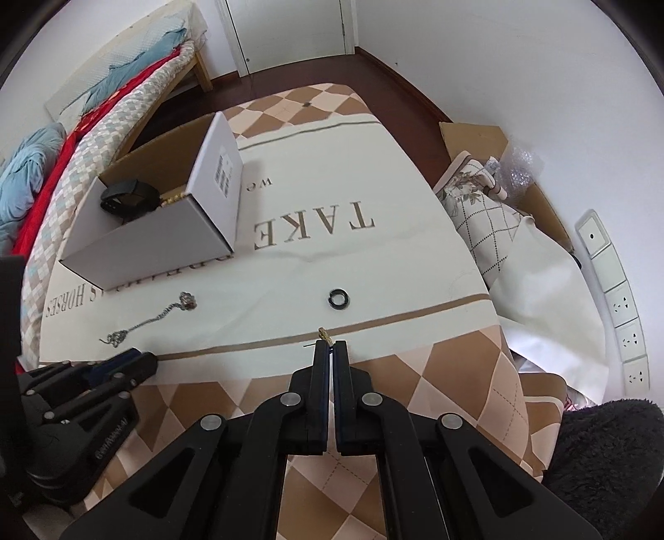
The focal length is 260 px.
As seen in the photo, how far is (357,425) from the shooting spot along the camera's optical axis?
70mm

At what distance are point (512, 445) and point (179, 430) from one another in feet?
0.77

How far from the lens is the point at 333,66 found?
1.33 metres

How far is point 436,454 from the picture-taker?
6.0 cm

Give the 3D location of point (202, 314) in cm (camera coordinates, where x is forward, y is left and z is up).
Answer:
(17.6, 9.7, -2.4)

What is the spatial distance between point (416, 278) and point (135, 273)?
241mm

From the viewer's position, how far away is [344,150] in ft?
0.77

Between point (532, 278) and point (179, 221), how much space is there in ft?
1.84

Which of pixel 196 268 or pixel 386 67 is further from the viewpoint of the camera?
pixel 386 67

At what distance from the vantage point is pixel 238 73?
142.0cm

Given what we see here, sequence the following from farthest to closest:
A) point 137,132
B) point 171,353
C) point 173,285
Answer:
1. point 137,132
2. point 173,285
3. point 171,353

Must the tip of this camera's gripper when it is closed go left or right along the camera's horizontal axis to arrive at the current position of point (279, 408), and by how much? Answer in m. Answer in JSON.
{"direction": "left", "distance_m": 0.017}

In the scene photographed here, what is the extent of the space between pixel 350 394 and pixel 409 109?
1331mm

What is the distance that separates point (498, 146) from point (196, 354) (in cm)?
80.2

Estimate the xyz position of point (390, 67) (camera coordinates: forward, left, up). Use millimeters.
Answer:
(1101, -360, 1291)

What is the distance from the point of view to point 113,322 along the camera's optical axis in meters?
0.18

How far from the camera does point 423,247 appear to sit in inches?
7.11

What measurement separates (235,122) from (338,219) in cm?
23.7

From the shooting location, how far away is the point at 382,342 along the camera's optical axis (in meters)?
0.16

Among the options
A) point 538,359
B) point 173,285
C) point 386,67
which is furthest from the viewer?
point 386,67

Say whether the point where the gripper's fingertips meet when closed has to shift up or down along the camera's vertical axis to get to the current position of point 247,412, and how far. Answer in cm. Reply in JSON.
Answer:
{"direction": "down", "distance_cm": 4.8}

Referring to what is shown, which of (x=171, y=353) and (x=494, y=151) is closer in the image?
(x=171, y=353)

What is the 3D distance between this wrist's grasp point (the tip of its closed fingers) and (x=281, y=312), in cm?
5.6

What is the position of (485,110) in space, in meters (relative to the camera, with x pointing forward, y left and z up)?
(0.587, -0.514, 0.567)

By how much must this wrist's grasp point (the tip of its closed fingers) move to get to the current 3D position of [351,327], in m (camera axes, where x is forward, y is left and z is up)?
(0.033, -0.013, 0.008)

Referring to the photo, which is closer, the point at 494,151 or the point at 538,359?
the point at 538,359

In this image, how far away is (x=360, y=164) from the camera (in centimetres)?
22.3
